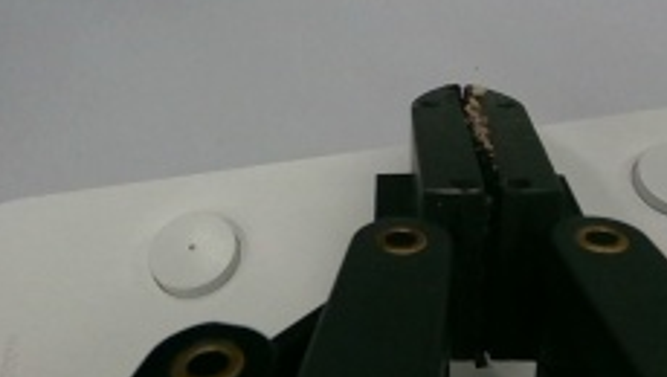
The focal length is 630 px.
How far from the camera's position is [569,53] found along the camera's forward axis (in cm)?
17.5

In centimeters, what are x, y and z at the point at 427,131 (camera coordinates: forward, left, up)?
(9.0, -1.4, 0.8)

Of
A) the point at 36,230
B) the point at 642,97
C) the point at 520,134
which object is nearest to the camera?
the point at 520,134

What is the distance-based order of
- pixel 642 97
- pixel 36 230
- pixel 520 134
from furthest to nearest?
pixel 642 97 > pixel 36 230 > pixel 520 134

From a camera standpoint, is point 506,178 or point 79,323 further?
point 79,323

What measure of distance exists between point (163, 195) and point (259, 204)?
0.017 m

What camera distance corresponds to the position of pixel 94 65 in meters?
0.187

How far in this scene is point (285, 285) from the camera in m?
0.106

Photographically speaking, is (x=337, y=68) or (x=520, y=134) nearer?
(x=520, y=134)

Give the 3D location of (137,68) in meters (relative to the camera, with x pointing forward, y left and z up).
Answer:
(0.185, 0.055, 0.035)

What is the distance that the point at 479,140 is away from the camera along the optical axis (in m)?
0.088

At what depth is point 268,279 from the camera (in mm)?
107

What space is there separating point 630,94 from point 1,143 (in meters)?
0.167

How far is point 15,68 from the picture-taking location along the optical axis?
0.189 metres

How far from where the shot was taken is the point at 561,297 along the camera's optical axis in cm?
6.9

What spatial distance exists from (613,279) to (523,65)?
122 mm

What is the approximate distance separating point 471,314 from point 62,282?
0.224ft

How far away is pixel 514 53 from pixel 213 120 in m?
0.087

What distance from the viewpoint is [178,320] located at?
10.4 centimetres

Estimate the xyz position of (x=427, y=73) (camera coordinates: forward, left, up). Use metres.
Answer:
(0.174, -0.027, 0.032)

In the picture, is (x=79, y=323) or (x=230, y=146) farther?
(x=230, y=146)

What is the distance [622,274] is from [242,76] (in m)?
0.135

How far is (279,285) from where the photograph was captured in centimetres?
10.6
